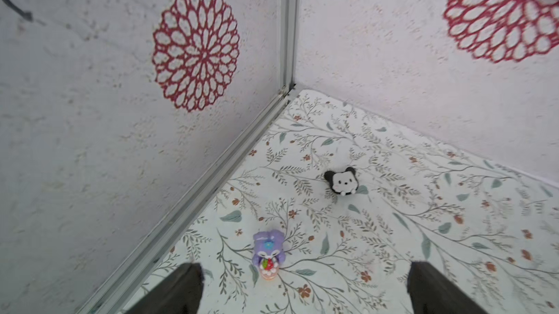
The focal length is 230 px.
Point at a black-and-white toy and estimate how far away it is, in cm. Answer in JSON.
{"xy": [341, 182], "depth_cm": 40.6}
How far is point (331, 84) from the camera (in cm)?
56.9
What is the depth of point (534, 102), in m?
0.411
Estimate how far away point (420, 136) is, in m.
0.522
